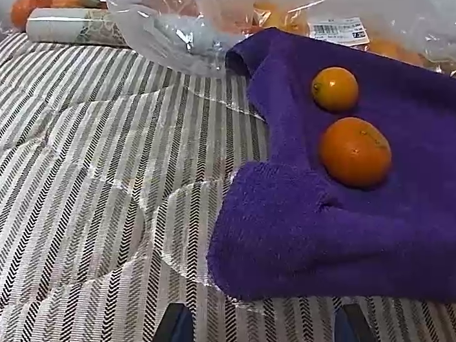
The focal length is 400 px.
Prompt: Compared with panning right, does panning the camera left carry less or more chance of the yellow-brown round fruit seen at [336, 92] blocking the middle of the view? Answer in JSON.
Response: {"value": "less"}

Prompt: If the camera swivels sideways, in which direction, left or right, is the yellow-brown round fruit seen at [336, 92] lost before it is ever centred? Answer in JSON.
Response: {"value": "left"}

